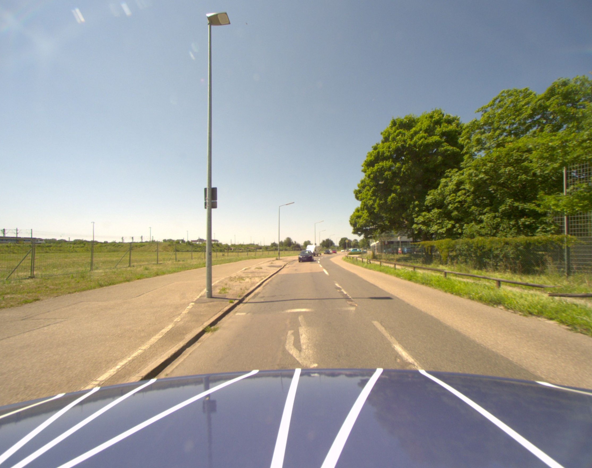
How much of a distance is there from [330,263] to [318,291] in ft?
52.6

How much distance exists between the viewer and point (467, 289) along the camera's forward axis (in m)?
7.89

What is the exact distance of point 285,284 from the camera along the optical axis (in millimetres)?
11514

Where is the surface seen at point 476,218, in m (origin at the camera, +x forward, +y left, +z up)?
(17.14, -12.89, 1.05)

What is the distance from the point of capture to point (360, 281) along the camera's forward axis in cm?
1101

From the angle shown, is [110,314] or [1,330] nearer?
[1,330]

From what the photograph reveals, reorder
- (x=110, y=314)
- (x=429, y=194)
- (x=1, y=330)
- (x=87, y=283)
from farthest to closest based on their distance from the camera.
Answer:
(x=429, y=194), (x=87, y=283), (x=110, y=314), (x=1, y=330)

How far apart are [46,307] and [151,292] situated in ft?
8.79

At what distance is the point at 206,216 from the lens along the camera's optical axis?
732cm

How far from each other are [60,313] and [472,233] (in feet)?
60.1

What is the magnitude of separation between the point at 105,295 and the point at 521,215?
20199 millimetres

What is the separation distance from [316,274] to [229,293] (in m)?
7.22

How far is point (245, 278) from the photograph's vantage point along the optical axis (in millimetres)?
13807

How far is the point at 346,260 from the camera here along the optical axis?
94.9ft

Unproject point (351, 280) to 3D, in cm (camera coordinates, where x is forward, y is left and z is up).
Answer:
(1132, -264, -223)

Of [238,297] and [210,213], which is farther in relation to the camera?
[238,297]

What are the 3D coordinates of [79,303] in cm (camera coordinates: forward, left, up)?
(697, 629, -203)

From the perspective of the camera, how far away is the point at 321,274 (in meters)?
14.3

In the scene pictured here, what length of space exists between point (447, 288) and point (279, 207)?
31288 mm

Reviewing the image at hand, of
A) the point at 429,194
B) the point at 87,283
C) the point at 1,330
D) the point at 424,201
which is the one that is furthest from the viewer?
the point at 429,194

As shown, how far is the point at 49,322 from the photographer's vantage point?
5.28 meters

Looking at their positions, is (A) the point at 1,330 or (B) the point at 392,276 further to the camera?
(B) the point at 392,276

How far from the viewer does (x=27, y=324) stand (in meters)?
5.20
